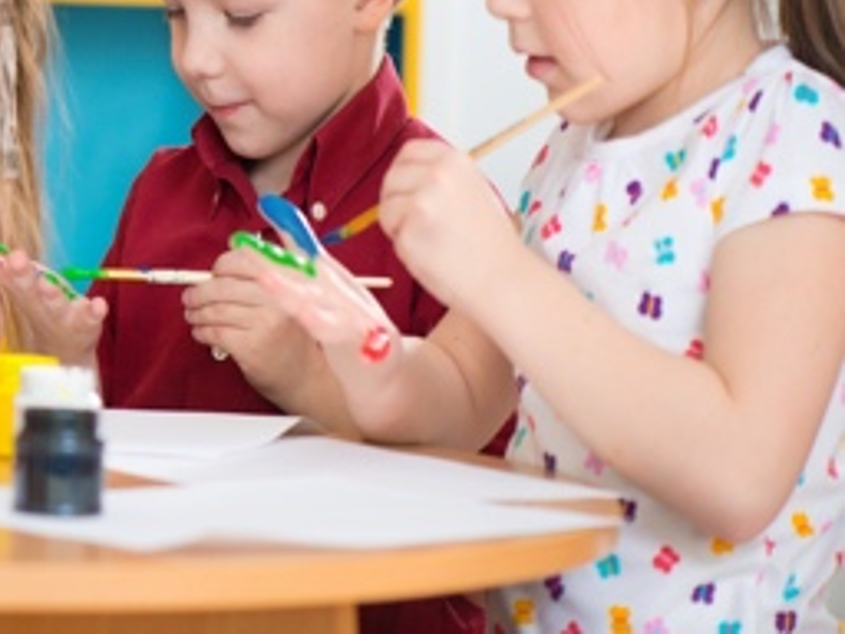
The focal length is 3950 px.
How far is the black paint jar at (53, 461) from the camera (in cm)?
133.8
